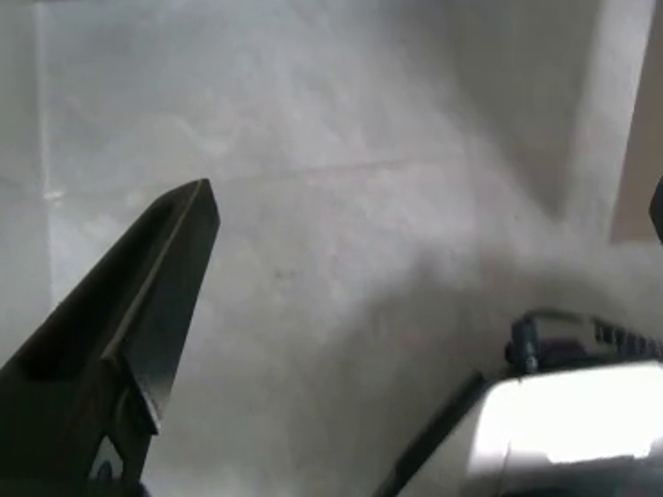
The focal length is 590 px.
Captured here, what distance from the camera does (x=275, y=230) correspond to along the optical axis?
2.560 ft

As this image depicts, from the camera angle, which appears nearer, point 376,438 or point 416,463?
point 416,463

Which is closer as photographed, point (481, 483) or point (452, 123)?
point (481, 483)

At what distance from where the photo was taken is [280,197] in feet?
2.567

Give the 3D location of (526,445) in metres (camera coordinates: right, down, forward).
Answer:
(0.178, 0.180, 0.518)

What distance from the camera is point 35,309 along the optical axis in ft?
2.478

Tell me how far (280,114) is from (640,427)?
0.569 metres

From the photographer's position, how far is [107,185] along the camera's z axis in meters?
0.796

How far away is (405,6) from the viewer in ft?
2.559

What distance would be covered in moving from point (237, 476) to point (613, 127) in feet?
2.244

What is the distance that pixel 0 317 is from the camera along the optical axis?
0.694 m

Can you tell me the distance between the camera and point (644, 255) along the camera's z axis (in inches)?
29.18

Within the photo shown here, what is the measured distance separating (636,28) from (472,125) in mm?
280

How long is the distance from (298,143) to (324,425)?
0.372 m

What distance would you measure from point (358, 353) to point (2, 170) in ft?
1.585

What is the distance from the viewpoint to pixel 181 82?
31.40 inches

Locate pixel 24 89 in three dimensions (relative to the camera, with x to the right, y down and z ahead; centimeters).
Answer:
(-38.8, -20.3, 76.5)

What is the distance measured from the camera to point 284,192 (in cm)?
78.2

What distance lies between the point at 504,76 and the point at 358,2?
226mm

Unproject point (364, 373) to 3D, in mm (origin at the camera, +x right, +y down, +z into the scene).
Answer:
(43, 162, 759)

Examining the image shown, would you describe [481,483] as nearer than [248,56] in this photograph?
Yes
